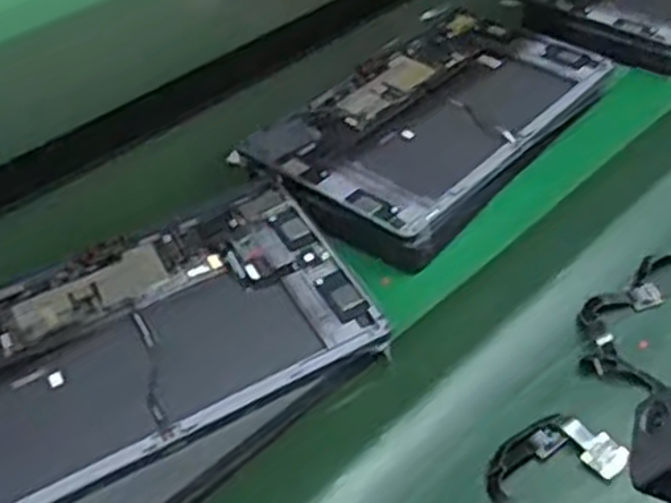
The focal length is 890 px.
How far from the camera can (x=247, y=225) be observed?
0.591 meters

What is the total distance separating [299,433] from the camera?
483mm

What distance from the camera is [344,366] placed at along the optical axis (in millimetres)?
499

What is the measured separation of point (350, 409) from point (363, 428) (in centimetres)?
1.2

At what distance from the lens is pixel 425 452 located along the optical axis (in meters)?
0.472

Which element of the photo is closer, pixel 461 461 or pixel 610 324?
pixel 461 461

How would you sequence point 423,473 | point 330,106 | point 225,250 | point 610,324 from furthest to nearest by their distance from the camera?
1. point 330,106
2. point 225,250
3. point 610,324
4. point 423,473

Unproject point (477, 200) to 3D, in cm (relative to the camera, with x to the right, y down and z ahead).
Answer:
(9.5, -3.4, 58.6)

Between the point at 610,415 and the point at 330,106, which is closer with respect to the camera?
the point at 610,415

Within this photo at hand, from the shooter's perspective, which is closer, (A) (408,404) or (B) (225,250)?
(A) (408,404)

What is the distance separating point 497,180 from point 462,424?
0.613 ft

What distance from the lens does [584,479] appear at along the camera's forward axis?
0.450 metres

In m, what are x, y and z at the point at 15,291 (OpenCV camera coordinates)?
(-0.184, 0.021, 0.572)

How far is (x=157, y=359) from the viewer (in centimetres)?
52.0

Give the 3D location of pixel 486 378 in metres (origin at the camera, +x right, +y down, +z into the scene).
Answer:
(0.086, 0.071, 0.502)

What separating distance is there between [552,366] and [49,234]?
1.370ft

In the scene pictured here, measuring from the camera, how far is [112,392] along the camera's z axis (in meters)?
0.509

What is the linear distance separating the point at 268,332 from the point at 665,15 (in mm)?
447

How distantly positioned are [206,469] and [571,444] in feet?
0.611

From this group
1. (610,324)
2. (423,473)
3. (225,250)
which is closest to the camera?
(423,473)

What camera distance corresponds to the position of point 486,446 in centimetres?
47.0

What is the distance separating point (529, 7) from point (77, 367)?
1.495 feet

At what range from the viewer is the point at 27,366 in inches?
20.87
